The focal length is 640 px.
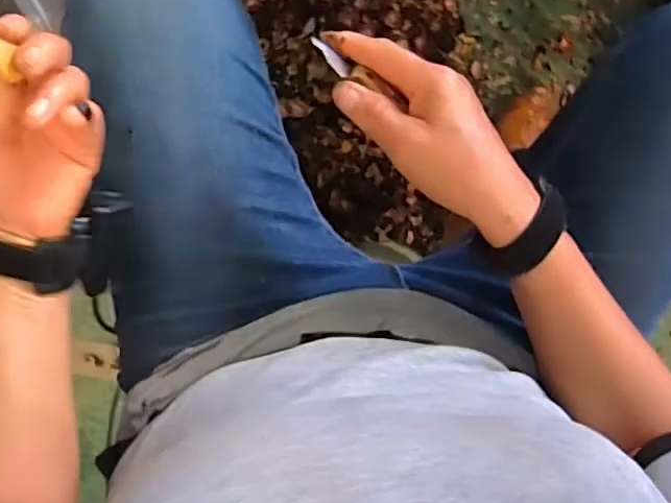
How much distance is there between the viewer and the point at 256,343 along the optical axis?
42.1 cm

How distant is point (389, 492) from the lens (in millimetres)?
246

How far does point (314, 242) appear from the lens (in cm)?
49.6

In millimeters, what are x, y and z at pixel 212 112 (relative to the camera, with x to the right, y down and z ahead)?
(-84, -95, 427)

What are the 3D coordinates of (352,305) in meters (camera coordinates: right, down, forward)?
(0.012, 0.035, 0.423)

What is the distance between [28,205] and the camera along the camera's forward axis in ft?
1.107

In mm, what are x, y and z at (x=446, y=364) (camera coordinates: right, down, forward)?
(66, 65, 368)

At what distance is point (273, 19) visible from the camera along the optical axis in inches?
29.90

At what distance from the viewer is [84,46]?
40.1 cm

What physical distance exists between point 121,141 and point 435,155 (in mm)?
212

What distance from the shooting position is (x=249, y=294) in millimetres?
459

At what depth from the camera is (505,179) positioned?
0.352 meters

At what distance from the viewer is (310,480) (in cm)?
24.6
